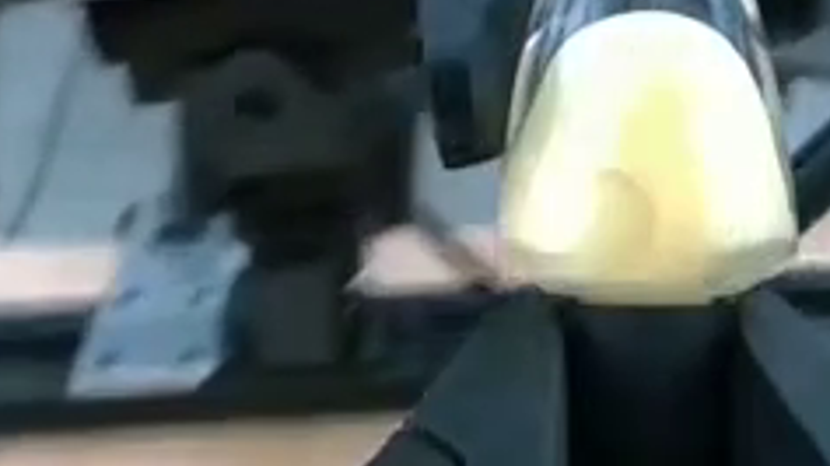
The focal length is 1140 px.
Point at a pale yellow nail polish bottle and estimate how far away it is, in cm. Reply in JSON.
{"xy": [639, 162], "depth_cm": 9.3}
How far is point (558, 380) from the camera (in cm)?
8.5
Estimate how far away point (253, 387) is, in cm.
43.3
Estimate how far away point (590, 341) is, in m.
0.094
